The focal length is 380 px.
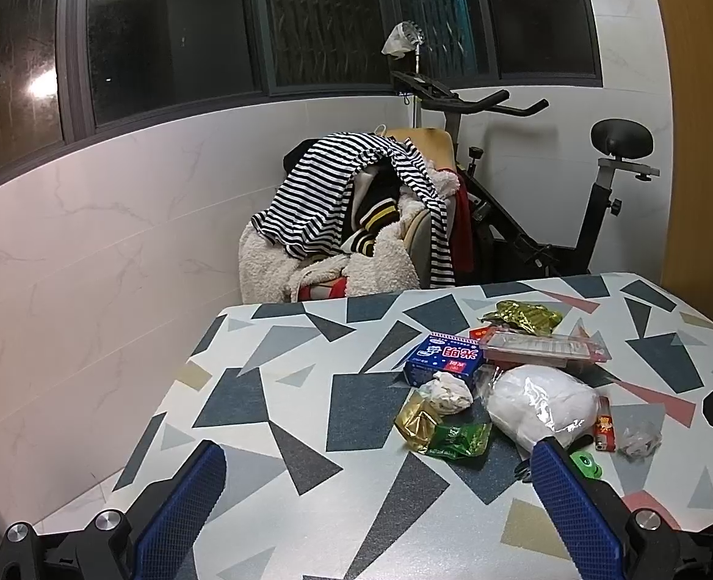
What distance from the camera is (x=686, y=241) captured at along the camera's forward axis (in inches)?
22.69

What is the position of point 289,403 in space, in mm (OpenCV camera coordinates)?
(-91, 148, 476)

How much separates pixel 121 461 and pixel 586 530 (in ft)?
4.605

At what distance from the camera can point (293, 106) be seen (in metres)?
1.260

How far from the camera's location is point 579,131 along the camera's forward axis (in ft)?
3.735

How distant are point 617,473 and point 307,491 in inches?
12.66

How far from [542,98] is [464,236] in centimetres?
70.1

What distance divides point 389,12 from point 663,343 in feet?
6.391

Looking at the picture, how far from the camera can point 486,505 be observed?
0.289 m

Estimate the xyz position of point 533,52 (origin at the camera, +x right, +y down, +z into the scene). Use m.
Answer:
(0.712, -1.022, 1.219)

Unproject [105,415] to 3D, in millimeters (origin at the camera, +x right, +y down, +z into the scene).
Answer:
(-829, 379, 976)

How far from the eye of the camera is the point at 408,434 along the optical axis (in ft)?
1.201

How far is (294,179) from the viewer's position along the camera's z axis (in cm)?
108.1

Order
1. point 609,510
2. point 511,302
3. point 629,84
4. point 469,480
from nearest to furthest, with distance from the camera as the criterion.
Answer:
point 609,510 → point 469,480 → point 511,302 → point 629,84

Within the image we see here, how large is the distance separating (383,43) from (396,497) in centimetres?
208.1

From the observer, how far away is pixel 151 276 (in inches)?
40.76

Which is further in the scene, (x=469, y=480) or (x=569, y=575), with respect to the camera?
(x=469, y=480)

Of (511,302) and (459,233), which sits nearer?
(511,302)

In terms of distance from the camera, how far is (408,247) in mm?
862

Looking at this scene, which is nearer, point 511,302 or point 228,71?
point 511,302

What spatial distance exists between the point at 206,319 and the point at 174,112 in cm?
72.2

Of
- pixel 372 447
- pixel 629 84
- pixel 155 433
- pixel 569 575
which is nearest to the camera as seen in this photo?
pixel 569 575

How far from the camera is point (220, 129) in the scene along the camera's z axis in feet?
3.580
